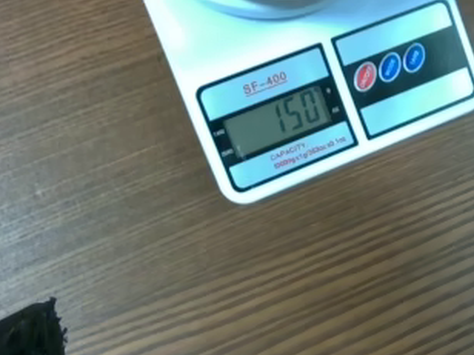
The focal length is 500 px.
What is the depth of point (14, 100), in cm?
24.9
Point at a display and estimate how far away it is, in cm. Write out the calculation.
Position in the image: (290, 116)
Opposite edges: (231, 139), (324, 102)
Apparent size = sqrt((324 - 231)^2 + (139 - 102)^2) = 100 px
Physical size ≈ 5.0 cm
Depth = focal length * physical size / apparent size = 500 * 5.0 / 100 = 25.0 cm
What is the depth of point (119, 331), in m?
0.250
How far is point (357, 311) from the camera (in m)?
0.269
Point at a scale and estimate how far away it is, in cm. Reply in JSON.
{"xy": [320, 79], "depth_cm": 25.4}
